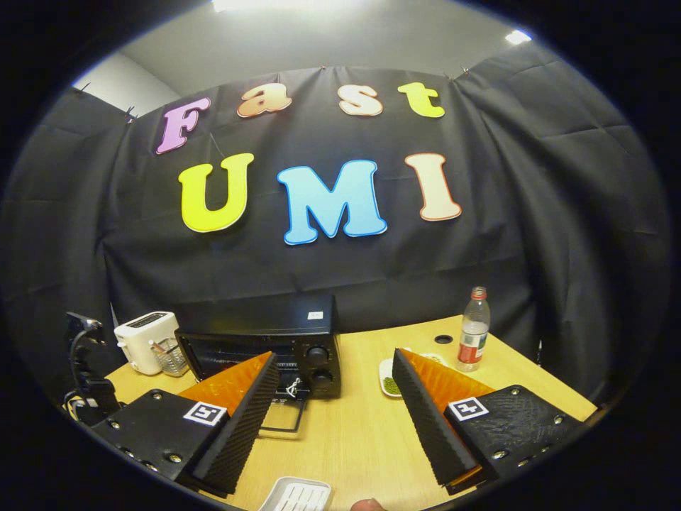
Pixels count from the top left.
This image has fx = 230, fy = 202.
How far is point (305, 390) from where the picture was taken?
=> 14.4 inches
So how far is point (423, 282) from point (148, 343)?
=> 33.2 inches
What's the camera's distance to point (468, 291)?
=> 27.2 inches
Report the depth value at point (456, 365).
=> 16.1 inches
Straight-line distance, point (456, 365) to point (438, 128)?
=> 35.4 inches
